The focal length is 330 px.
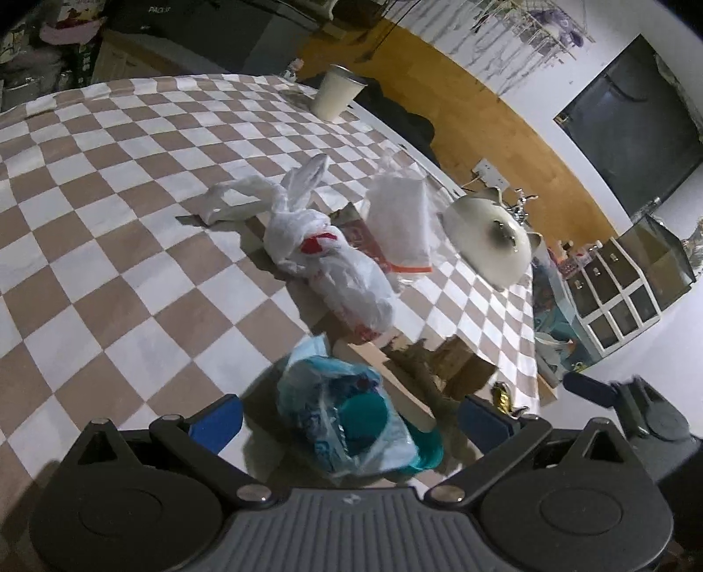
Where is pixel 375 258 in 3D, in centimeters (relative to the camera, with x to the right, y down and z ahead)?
(2.3, -5.9, 30.5)

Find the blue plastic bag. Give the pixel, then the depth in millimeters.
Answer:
(340, 409), 152 millimeters

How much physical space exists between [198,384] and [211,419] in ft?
0.227

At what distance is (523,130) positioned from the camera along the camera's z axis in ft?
3.558

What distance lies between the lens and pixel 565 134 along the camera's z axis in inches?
40.04

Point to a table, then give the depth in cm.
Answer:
(110, 211), 18.3 cm

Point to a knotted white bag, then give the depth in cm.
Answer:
[325, 263], 23.9 cm

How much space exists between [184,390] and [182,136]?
0.912ft

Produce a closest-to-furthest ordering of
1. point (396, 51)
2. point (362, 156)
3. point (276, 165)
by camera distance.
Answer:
point (276, 165) < point (362, 156) < point (396, 51)

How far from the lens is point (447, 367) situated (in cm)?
25.4

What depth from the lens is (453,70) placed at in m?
1.045

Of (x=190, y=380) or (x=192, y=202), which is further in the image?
(x=192, y=202)

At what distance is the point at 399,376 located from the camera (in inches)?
9.04

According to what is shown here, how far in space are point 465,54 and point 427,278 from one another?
1.302 metres

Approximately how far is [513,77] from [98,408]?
159.2 cm

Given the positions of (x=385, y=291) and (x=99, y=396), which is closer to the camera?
(x=99, y=396)

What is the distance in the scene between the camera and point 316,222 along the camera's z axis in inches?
9.51

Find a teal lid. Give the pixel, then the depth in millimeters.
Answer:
[428, 445], 220 millimeters

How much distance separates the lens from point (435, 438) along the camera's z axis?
222mm

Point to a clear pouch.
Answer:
(400, 224)

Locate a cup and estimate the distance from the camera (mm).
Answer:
[335, 92], 485 mm

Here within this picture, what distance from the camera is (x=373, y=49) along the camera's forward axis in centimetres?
109.3

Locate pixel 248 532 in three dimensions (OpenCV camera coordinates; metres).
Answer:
(-0.018, 0.038, 0.048)
